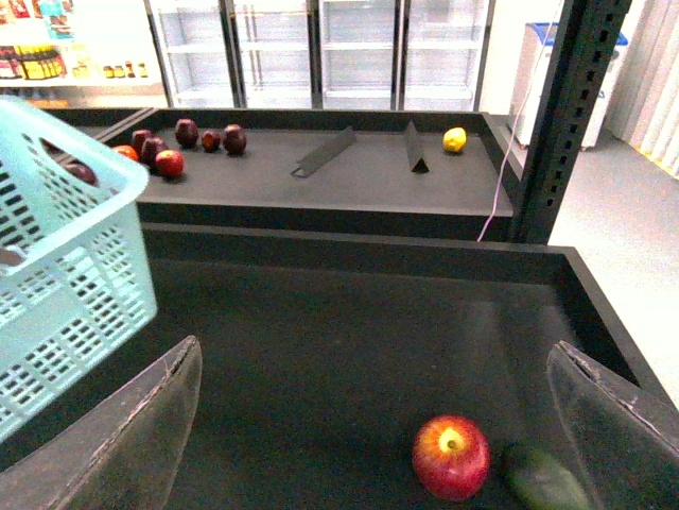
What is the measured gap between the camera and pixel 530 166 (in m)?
0.72

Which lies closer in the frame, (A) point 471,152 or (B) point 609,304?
(B) point 609,304

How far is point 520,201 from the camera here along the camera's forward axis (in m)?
0.77

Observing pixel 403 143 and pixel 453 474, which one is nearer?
pixel 453 474

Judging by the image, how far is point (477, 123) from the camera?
4.635 ft

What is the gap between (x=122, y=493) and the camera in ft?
0.23

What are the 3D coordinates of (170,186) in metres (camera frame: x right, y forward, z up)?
(-0.458, 1.138, 0.199)

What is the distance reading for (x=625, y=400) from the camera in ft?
0.25

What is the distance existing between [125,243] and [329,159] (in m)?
0.93

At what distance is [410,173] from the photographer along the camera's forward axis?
1.17 meters

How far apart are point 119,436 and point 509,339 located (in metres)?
0.67

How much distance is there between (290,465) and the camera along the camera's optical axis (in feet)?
1.61

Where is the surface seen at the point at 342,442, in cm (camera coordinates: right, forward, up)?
(0.3, 51.5, -22.3)

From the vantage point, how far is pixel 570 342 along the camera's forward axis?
0.65 m

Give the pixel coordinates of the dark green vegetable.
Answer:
[547, 477]

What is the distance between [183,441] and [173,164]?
1207 millimetres

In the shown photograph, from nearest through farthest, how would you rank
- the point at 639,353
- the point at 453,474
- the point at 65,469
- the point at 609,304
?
the point at 65,469 → the point at 453,474 → the point at 639,353 → the point at 609,304
